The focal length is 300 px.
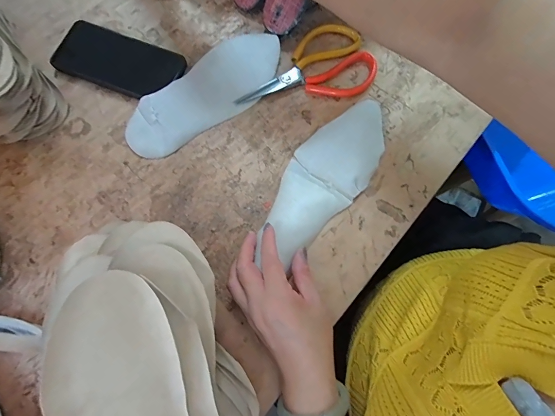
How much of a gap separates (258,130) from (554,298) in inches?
12.67

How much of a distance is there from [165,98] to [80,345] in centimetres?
28.6

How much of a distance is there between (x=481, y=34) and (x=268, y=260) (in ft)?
0.87

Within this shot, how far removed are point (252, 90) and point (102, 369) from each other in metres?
0.34

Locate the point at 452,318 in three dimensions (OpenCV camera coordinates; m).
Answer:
(0.143, 0.090, 0.243)

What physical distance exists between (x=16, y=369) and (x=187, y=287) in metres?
0.22

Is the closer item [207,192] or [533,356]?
[533,356]

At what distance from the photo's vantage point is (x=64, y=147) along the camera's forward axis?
0.37 metres

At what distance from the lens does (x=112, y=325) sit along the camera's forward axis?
0.788ft

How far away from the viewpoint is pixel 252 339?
32.4 cm

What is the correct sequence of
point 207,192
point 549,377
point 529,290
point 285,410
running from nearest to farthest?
1. point 549,377
2. point 529,290
3. point 285,410
4. point 207,192

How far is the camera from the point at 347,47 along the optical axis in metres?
0.41

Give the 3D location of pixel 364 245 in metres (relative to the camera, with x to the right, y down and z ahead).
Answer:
(0.102, 0.044, 0.350)

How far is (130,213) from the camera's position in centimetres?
35.6

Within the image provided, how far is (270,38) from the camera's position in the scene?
39.9 cm

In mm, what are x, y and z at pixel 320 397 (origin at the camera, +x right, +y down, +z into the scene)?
(38, 168, 265)

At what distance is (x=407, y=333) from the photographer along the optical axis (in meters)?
0.29

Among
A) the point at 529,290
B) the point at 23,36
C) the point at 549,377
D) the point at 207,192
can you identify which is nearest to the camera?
the point at 549,377

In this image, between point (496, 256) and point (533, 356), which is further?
point (496, 256)

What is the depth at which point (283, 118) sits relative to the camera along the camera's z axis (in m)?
0.39

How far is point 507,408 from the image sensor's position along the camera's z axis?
17.8 cm

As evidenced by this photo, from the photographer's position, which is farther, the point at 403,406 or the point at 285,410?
the point at 285,410

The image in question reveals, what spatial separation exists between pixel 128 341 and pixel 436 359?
0.24 metres
